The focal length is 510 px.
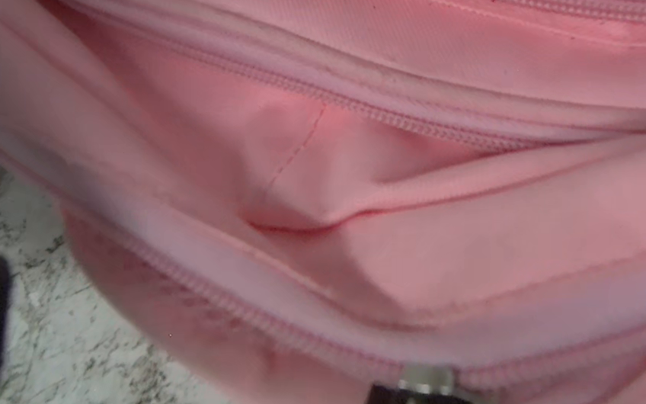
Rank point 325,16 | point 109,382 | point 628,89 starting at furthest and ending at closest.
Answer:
point 109,382
point 325,16
point 628,89

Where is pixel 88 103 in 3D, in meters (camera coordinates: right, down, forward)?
(-0.048, -0.021, 0.119)

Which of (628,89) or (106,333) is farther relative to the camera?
(106,333)

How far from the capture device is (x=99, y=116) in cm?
11.8

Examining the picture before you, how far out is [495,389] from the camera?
0.091 meters

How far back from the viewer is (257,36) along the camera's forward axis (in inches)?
4.59

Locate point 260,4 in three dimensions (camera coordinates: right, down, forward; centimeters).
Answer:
(-1.4, -4.3, 11.8)

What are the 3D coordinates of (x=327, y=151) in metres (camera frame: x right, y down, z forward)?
(0.002, -0.011, 0.115)

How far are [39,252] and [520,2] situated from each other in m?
0.164

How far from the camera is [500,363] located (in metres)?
0.087

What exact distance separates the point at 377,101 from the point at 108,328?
0.108 metres

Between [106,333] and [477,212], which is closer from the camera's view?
[477,212]

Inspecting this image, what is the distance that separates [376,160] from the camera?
0.362 ft

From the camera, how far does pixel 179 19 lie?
0.406 ft

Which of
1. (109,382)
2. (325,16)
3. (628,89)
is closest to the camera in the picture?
(628,89)

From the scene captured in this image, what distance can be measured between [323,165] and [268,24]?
0.032 meters

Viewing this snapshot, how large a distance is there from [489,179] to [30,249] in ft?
0.501

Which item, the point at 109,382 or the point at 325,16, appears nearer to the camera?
the point at 325,16

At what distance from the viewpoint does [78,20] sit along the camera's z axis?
14.1 centimetres

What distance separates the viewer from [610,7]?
0.091 m

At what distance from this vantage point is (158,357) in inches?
6.39

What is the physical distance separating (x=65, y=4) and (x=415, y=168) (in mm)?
100
